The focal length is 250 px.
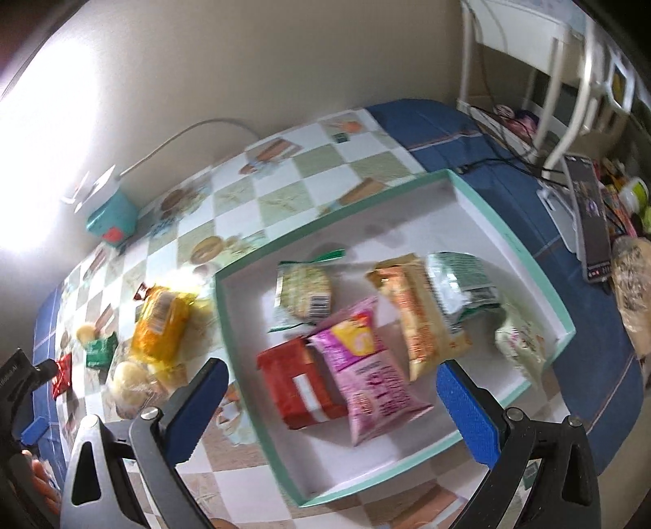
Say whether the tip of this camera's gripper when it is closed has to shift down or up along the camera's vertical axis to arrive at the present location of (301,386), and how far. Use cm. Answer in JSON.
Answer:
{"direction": "down", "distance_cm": 3.9}

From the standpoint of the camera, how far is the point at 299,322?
22.0 cm

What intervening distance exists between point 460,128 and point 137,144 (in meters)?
0.56

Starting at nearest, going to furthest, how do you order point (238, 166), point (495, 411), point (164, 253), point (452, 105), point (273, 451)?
point (495, 411) → point (273, 451) → point (164, 253) → point (238, 166) → point (452, 105)

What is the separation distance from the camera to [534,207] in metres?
0.24

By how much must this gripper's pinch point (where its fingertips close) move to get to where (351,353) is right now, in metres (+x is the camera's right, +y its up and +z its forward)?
(0.014, -0.010, 0.044)

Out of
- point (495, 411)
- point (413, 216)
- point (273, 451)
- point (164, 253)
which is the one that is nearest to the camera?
point (495, 411)

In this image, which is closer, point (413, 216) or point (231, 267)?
point (231, 267)

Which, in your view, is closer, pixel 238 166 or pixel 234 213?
pixel 234 213

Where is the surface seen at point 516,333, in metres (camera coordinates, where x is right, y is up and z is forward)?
(0.141, -0.035, 0.149)

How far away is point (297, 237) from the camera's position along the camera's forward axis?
0.25 meters

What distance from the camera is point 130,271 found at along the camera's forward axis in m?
0.31

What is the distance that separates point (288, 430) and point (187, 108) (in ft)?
1.51

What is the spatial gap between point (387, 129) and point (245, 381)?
0.41 metres

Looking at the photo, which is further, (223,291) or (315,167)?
(315,167)

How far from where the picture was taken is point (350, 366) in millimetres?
169

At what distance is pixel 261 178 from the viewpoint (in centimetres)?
33.2

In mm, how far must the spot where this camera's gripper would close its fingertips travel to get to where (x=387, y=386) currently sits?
59

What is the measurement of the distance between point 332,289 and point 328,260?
0.03 m

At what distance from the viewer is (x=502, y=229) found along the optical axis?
0.21 m

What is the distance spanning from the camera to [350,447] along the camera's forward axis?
0.18 meters

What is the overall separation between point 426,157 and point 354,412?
0.33 meters

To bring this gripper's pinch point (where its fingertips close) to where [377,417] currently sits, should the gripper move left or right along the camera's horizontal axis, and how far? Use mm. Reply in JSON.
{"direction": "right", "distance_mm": 32}

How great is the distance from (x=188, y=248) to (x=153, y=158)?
210 millimetres

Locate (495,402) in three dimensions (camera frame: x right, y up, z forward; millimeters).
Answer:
(59, -41, 67)

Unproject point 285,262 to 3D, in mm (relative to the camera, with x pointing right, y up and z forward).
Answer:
(-45, 24, 249)

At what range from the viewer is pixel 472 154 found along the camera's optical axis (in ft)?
0.97
